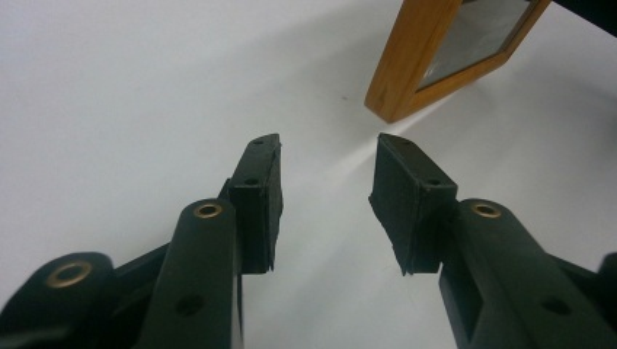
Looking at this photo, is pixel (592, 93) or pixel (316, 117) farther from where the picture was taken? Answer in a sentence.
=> As for pixel (592, 93) and pixel (316, 117), the farther away is pixel (592, 93).
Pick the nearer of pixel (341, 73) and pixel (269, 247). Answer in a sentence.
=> Between pixel (341, 73) and pixel (269, 247), the one more in the foreground is pixel (269, 247).
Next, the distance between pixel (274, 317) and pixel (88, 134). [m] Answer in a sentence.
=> Pixel (274, 317) and pixel (88, 134) sit about 0.138 m from each other.
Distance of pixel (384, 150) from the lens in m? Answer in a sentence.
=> The depth at pixel (384, 150) is 0.103 m.
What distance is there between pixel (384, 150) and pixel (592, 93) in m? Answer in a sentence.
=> The direct distance between pixel (384, 150) and pixel (592, 93) works out to 0.348 m.
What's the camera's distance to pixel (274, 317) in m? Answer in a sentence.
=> The camera is separated from pixel (274, 317) by 0.140 m.
